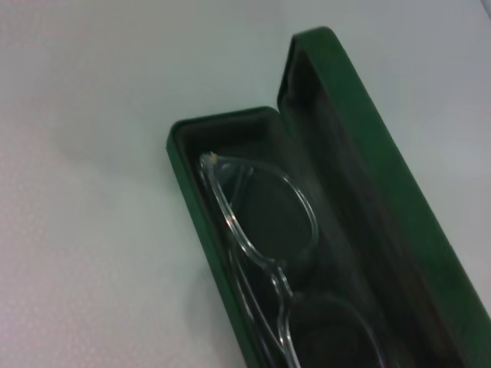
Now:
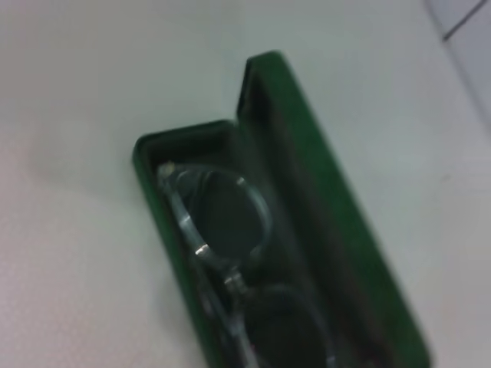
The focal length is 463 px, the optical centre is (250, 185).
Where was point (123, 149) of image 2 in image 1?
[159, 138]
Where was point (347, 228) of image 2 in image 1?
[410, 229]
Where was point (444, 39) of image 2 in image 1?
out of view
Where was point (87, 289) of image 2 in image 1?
[118, 286]
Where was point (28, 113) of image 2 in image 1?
[61, 96]
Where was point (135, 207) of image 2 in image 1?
[170, 200]
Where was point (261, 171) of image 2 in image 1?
[308, 164]
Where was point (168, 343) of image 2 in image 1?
[203, 349]
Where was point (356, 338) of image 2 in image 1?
[414, 354]
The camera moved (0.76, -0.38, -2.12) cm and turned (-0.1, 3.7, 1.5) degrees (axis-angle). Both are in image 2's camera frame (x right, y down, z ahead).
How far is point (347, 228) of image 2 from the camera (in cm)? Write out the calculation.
Same point in image 1: (410, 229)
Lens distortion: small
Corrected for the turn = (410, 229) rotated by (0.1, -3.7, -1.5) degrees = (378, 224)
Disparity in x = 378 - 347 = 31 px
Pixels from centre = 378 - 250 = 128 px
Depth = (focal length * move right - pixels from centre * move ahead) / disparity = (463 * 0.76 - 128 * (-2.12)) / 31 = (351.88 - (-271.36)) / 31 = 623.24 / 31 = 20.1 cm
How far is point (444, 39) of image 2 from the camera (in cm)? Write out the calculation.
Same point in image 1: out of view, so can't triangulate
Depth by eye: about 40.6 cm
